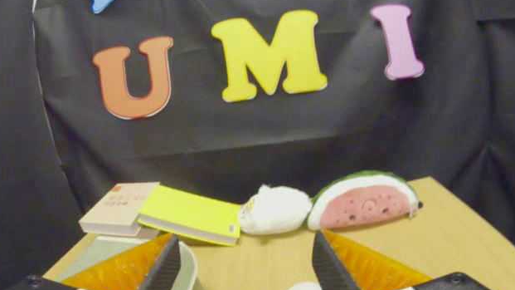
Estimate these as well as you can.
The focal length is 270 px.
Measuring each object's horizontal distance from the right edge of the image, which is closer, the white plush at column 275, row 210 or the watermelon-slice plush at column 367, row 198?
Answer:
The watermelon-slice plush.
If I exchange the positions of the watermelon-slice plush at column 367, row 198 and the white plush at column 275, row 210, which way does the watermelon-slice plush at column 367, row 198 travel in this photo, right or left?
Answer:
Left.
